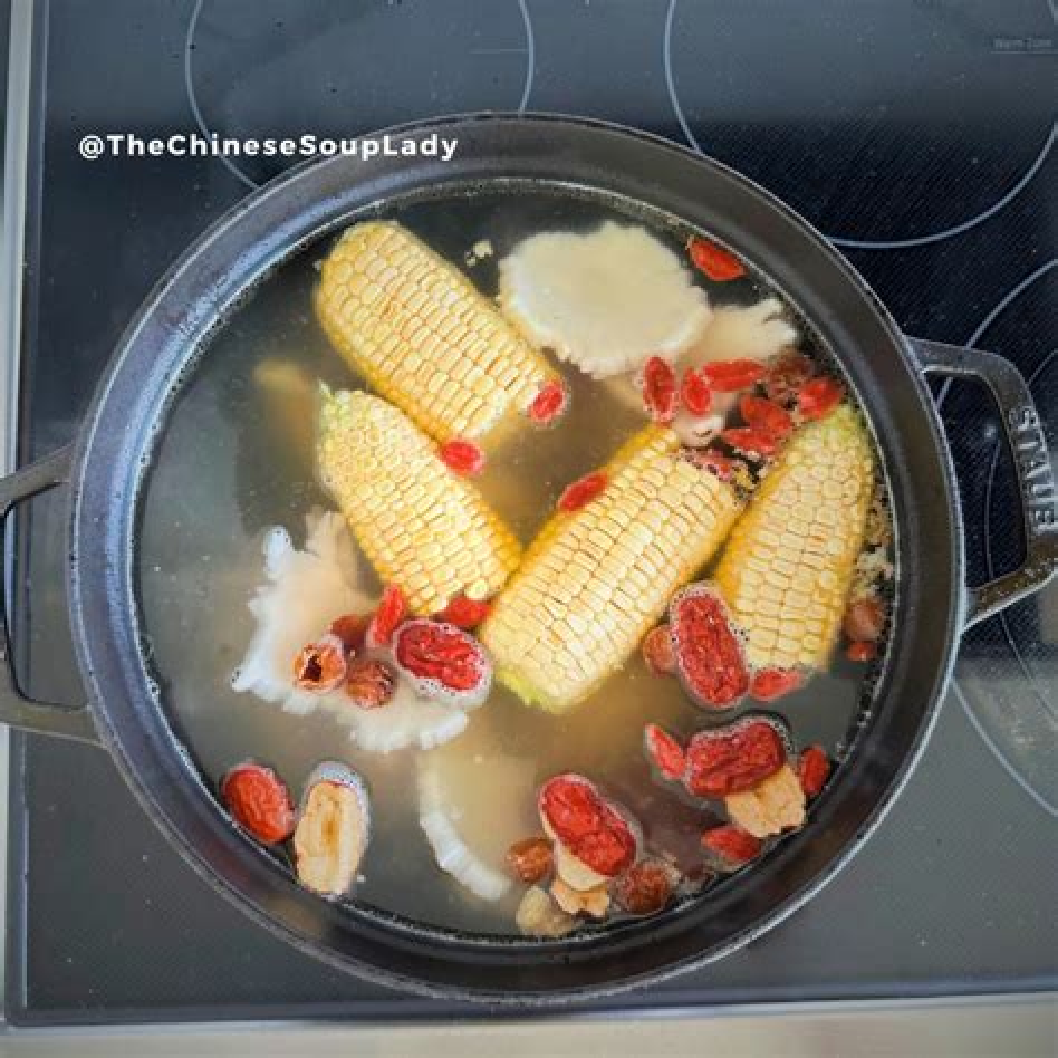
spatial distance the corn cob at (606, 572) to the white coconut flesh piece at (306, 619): 98 millimeters
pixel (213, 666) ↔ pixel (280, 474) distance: 66 millimeters
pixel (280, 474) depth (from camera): 652 millimeters
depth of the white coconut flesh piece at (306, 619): 642 millimeters
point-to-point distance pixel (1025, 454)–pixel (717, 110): 163 millimeters
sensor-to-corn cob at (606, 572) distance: 632 millimeters
